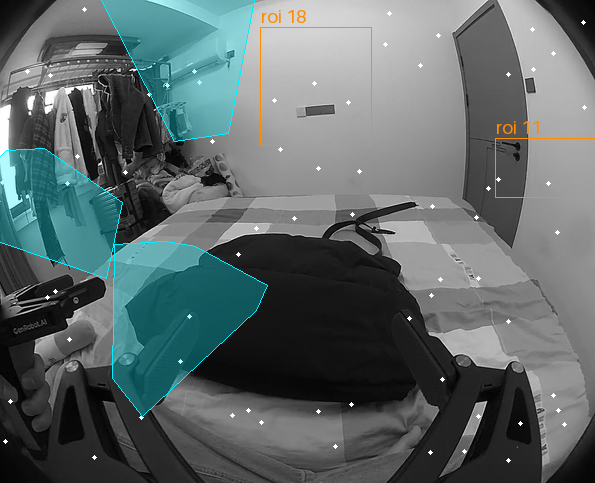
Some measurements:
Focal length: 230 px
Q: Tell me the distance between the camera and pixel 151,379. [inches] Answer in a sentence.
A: It's about 2.4 in away.
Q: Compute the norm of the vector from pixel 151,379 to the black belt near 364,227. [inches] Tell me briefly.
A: Close to 32.2 in.
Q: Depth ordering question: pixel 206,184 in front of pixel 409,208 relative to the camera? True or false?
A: false
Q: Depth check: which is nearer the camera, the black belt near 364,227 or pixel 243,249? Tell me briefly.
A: Pixel 243,249, I think.
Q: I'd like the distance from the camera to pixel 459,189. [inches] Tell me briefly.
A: 66.4 in, roughly.
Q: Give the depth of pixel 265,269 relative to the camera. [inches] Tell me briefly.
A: 15.0 in.
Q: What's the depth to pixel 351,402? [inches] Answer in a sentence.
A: It's 10.4 in away.
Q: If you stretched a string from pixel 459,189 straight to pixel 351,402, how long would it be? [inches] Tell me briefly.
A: About 85.2 in apart.
